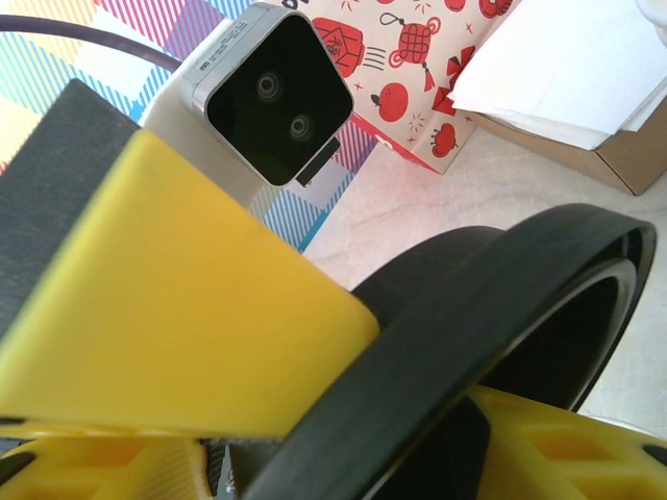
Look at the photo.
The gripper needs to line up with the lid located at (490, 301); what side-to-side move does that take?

1.6 cm right

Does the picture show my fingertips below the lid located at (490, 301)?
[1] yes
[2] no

[1] yes

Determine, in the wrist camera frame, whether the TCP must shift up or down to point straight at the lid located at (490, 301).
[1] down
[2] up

[2] up

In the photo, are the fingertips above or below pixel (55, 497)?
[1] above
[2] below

[1] above

